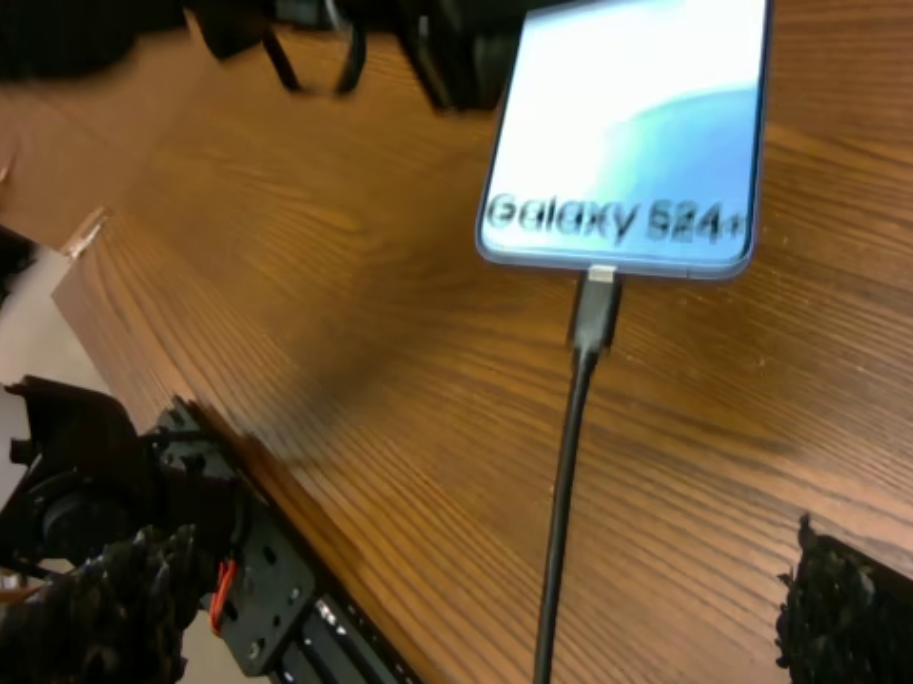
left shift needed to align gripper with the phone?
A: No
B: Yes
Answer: A: No
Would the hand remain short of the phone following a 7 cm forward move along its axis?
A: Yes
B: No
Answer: A: Yes
